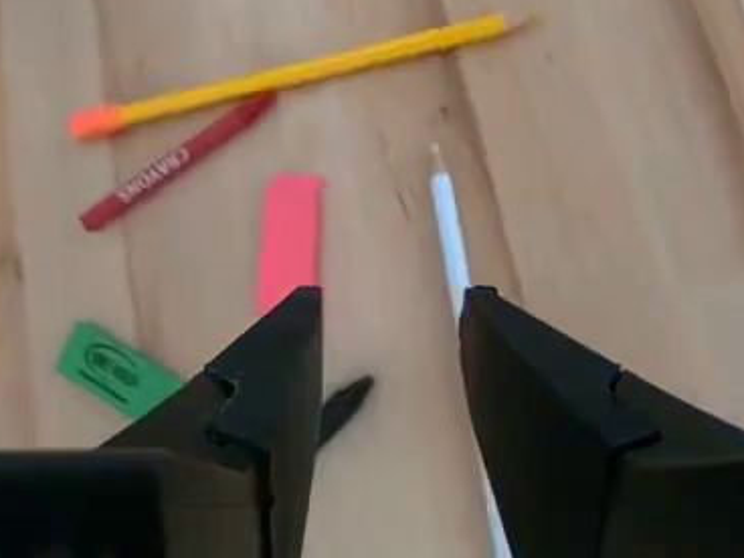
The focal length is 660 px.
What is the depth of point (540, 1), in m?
0.23
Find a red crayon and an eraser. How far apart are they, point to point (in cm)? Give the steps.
Red crayon: pixel (162, 176), depth ≈ 24.9 cm
Eraser: pixel (286, 243), depth ≈ 23.1 cm
Offset in the image plane ≈ 5.4 cm
Depth offset = 24.9 − 23.1 = 1.8 cm
Distance = √(offset in the image plane² + depth offset²) = √(5.4² + 1.8²) = 5.7 cm
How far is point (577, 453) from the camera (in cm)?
6.7
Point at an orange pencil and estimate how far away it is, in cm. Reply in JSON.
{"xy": [304, 73], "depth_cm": 24.0}
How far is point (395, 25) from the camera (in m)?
0.24
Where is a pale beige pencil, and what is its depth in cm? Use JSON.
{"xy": [453, 245], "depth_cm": 21.9}
